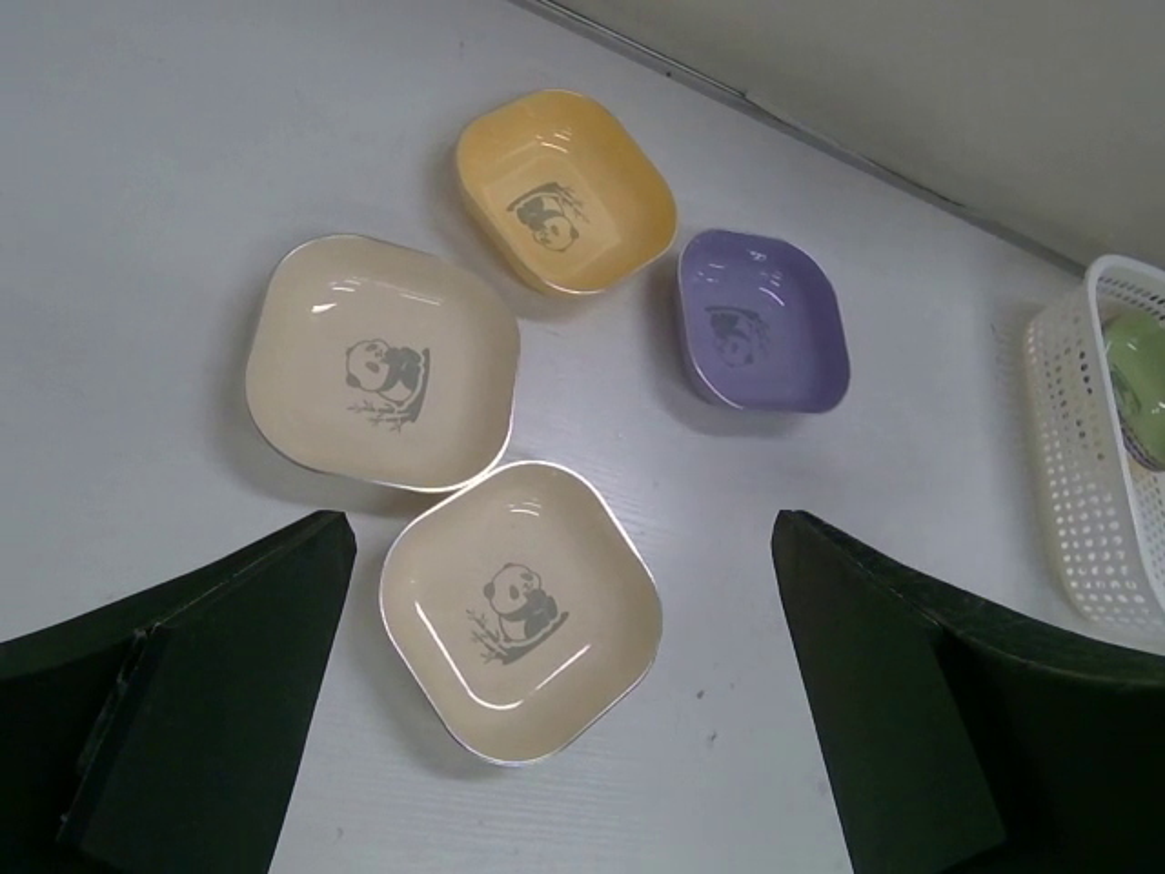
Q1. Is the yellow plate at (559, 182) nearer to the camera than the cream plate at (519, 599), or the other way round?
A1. The cream plate.

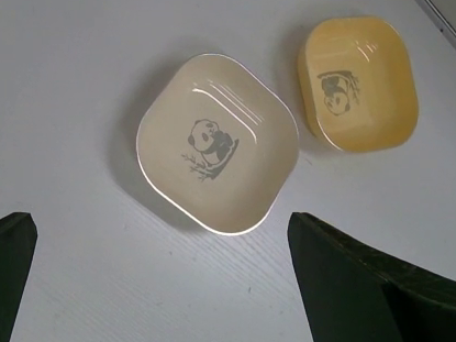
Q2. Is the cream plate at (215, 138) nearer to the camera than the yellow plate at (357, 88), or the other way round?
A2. The cream plate.

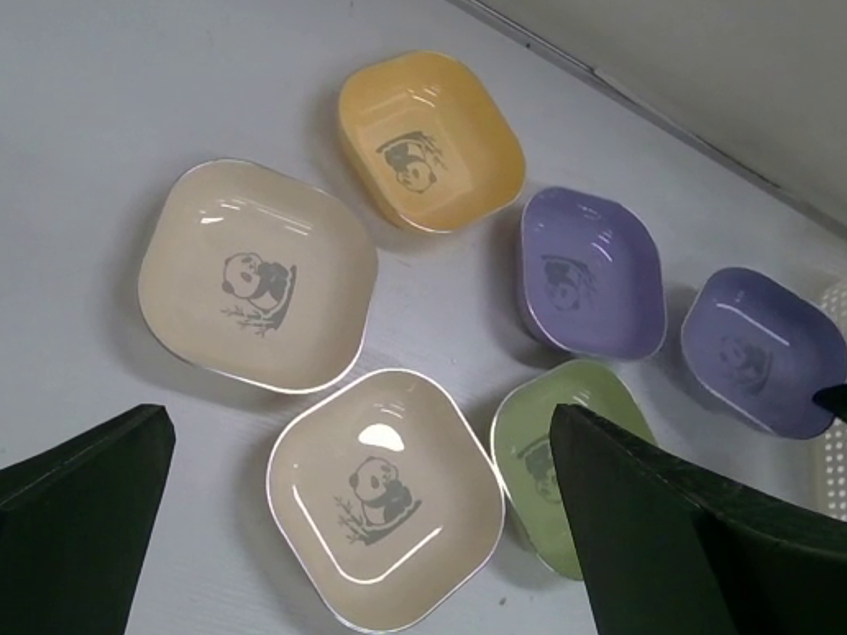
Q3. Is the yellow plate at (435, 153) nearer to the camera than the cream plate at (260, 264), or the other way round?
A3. The cream plate.

